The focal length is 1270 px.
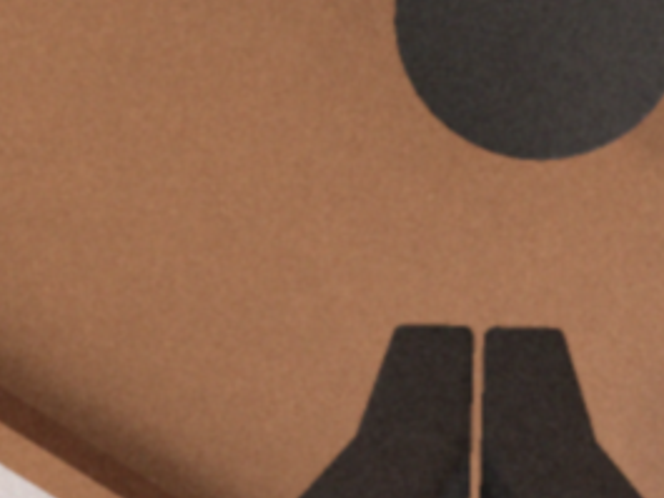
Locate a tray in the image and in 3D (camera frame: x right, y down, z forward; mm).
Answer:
[221,171], at (-16, -11, 186)

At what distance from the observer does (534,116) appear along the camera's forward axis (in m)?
0.126

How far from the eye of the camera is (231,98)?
0.182 m

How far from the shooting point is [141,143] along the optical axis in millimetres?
186

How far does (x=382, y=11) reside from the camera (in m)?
0.174

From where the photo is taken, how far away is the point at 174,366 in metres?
0.199

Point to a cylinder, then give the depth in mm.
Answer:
[539,3], 121 mm

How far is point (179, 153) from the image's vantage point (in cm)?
18.6

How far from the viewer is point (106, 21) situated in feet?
0.590

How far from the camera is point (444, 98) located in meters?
0.127

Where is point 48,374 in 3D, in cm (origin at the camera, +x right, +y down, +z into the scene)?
(-4.2, 1.9, 20.3)
